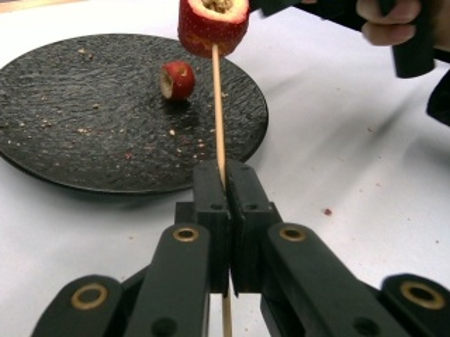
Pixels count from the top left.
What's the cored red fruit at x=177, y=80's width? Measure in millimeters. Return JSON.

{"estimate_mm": 27}

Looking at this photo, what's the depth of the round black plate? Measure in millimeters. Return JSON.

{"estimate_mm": 218}

